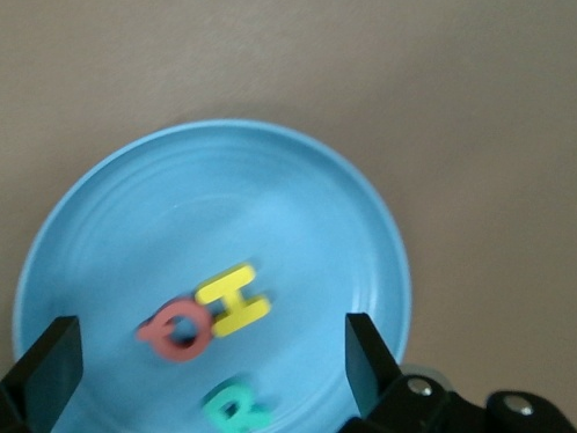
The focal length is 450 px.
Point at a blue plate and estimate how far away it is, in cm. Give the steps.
Pixel: (102, 225)
Edge pixels: (21, 276), (409, 276)
Apparent size = 409 - 21 = 388 px
Real size ≈ 19.2 cm
Depth = focal length × real size / apparent size = 450 × 19.2 / 388 = 22.3 cm
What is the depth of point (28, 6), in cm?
22.3
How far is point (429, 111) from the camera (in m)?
0.26
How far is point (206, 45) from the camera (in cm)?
23.9
